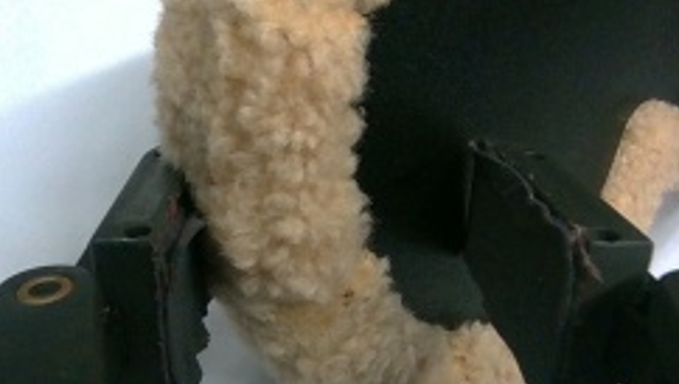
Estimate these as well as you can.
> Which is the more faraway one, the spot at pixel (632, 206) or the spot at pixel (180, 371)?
spot at pixel (632, 206)
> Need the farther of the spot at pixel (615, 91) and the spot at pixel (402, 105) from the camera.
spot at pixel (615, 91)
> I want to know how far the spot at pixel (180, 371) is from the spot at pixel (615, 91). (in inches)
4.4
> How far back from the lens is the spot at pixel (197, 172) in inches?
3.2
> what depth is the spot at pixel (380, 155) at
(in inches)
3.4
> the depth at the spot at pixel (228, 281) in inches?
3.4
